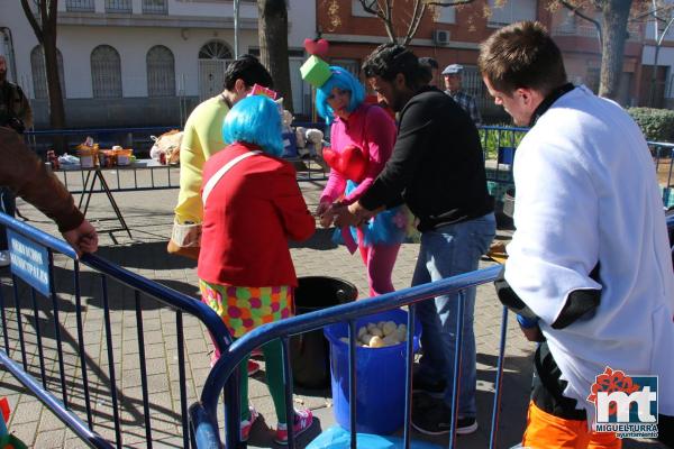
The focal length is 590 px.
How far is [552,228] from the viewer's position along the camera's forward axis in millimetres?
1555

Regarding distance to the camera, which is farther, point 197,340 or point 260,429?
point 197,340

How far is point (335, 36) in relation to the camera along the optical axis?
25312 millimetres

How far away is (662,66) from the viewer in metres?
36.4

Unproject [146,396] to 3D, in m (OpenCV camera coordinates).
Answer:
(-0.73, 0.66, 2.27)

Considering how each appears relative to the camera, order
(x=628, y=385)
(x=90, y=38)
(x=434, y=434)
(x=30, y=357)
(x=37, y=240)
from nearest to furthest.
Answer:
(x=628, y=385) < (x=37, y=240) < (x=434, y=434) < (x=30, y=357) < (x=90, y=38)

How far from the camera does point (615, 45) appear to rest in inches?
623

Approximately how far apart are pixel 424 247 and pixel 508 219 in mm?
5149

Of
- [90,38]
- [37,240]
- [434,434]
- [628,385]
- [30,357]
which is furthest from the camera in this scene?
[90,38]

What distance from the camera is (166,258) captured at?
6.20m

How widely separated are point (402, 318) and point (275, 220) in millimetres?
1037

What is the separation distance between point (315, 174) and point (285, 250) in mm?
8106

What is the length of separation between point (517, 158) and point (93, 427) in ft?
8.49

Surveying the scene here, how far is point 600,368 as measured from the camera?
172cm

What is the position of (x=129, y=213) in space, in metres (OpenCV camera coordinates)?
(-2.95, -0.15, 8.37)

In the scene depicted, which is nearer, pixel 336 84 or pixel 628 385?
pixel 628 385

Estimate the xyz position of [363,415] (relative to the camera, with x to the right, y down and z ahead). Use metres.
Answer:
(0.13, 0.97, 2.97)

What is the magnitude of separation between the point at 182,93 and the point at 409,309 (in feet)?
77.5

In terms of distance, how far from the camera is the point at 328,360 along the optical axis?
343 centimetres

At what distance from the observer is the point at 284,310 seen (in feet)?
9.32

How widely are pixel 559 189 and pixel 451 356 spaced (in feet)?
5.48

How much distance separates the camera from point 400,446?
2.76m

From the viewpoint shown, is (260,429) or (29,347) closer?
(260,429)
